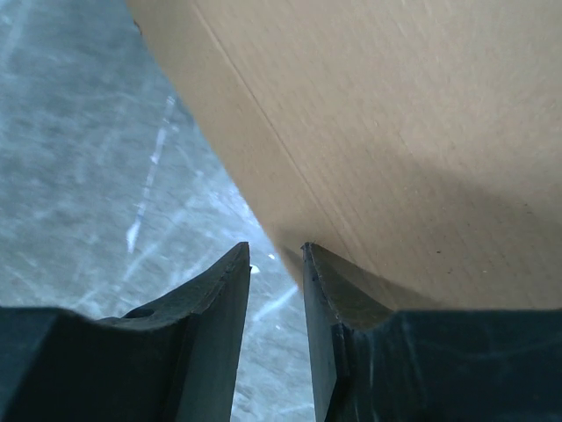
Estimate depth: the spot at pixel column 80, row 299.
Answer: I'd estimate 0.253 meters.
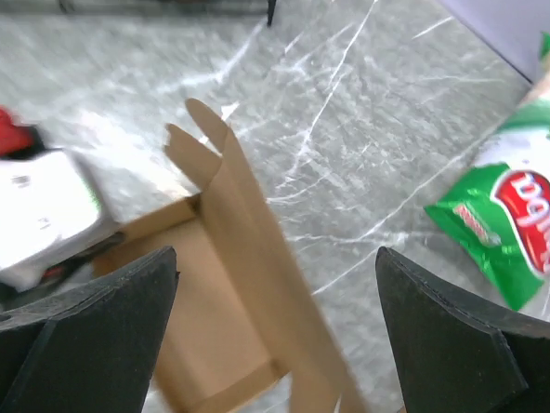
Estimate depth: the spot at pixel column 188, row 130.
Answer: I'd estimate 0.382 meters.
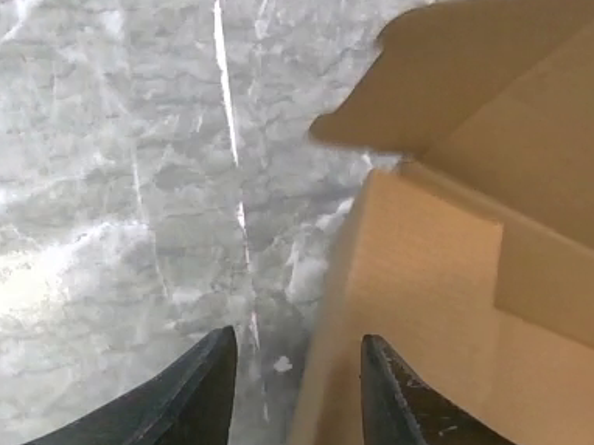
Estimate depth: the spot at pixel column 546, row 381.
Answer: I'd estimate 0.249 meters.
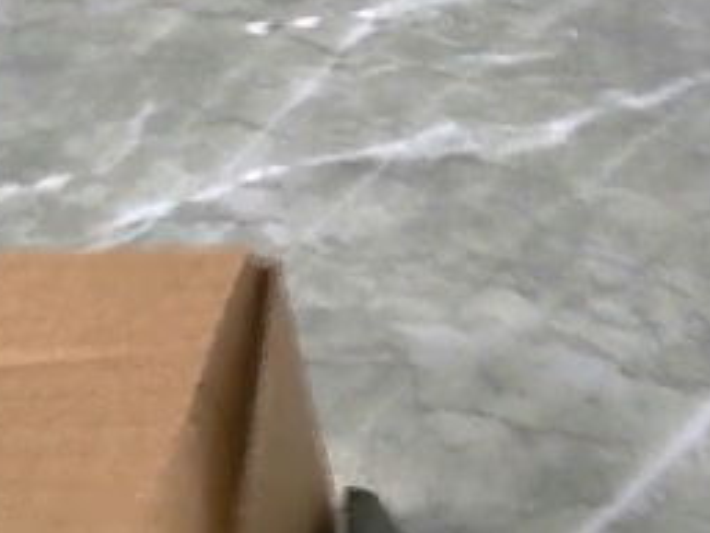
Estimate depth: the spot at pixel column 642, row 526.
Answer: I'd estimate 0.185 meters.
